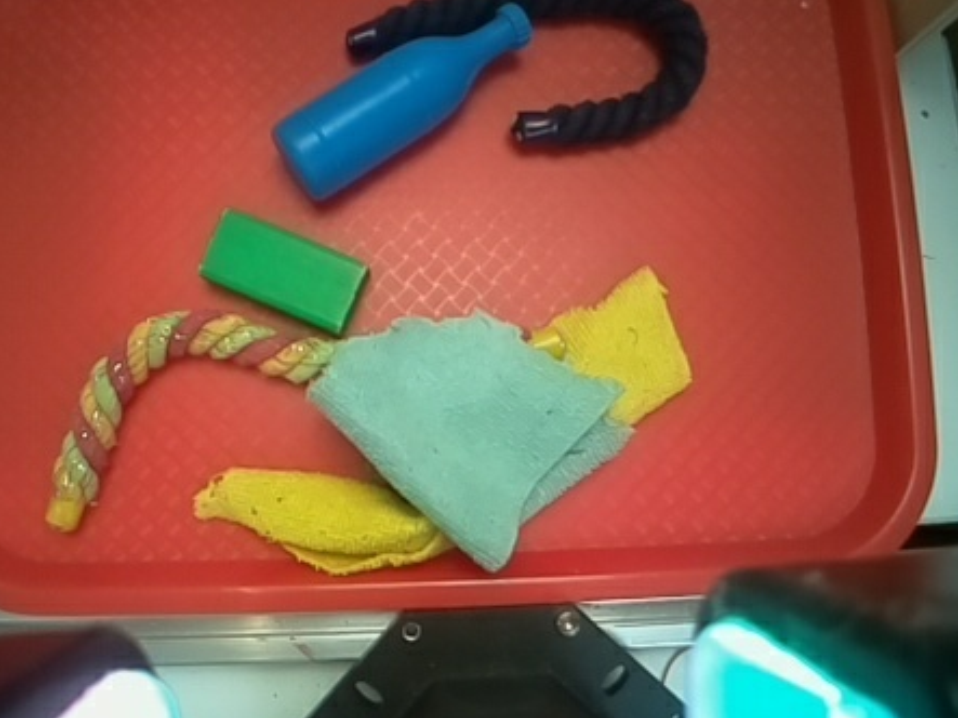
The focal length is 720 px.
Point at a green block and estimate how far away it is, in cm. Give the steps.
Location: (284, 269)
Edge pixels: (268, 308), (299, 236)
Span in the image = sqrt((299 - 268)**2 + (308 - 236)**2) = 78 px
Actual span ~ 3.1 cm
Distance from the camera = focal length * actual span / span in the image = 720 * 3.1 / 78 = 28.6 cm
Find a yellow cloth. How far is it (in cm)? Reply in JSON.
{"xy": [325, 515], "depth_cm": 27.4}
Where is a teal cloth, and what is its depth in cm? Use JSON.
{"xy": [463, 427], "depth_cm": 26.0}
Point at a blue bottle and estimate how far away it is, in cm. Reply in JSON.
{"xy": [392, 98], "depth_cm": 27.4}
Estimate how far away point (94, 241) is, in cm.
29.1
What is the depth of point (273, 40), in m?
0.298
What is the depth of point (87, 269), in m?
0.290
